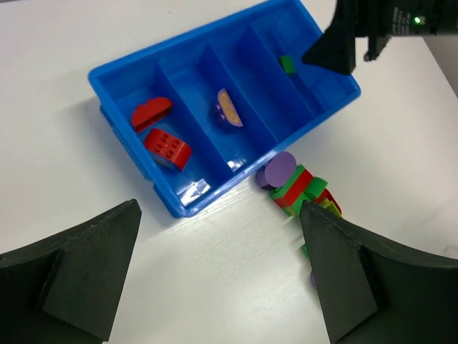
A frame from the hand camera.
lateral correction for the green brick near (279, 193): 3.1 inches to the right.
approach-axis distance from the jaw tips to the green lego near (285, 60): 14.4 inches.
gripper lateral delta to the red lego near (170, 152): 2.8 inches to the left.
